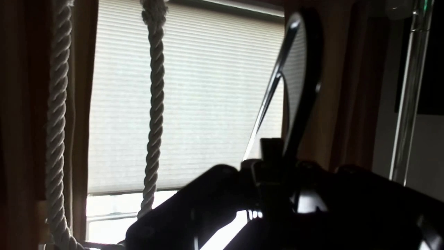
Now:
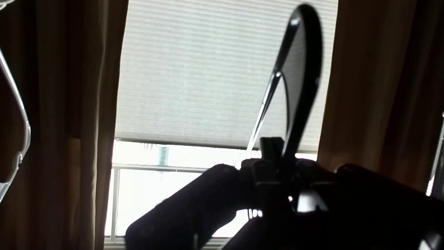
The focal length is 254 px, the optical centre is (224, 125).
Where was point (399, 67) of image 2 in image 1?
[336, 112]
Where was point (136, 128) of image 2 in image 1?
[107, 181]
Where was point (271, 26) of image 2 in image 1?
[231, 77]
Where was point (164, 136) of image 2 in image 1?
[137, 185]
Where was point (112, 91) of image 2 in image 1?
[85, 154]
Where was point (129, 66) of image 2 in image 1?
[97, 123]
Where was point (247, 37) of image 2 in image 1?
[210, 87]
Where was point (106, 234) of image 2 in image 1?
out of view
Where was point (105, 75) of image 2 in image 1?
[78, 141]
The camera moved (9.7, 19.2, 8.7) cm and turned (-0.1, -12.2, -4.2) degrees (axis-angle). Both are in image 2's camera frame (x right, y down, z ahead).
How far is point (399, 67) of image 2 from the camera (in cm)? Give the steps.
In image 1: (336, 112)
Lens distortion: small
With the camera's turn undone = (336, 112) rotated by (0.1, 12.2, 4.2) degrees = (409, 121)
Parallax in y = 121 - 67 = 54 px
Pixels from centre = 121 - 125 = -4 px
Depth = (focal length * move down - pixels from centre * move ahead) / parallax = (254 * 19.2 - (-4) * 8.7) / 54 = (4876.8 - (-34.8)) / 54 = 4911.6 / 54 = 91.0 cm
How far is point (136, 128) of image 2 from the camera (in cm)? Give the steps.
In image 1: (107, 181)
Lens distortion: small
With the camera's turn undone = (107, 181) rotated by (0.1, 12.2, 4.2) degrees = (164, 170)
Parallax in y = 170 - 128 = 42 px
Pixels from centre = 170 - 125 = 45 px
Depth = (focal length * move down - pixels from centre * move ahead) / parallax = (254 * 19.2 - 45 * 8.7) / 42 = (4876.8 - 391.5) / 42 = 4485.3 / 42 = 106.8 cm
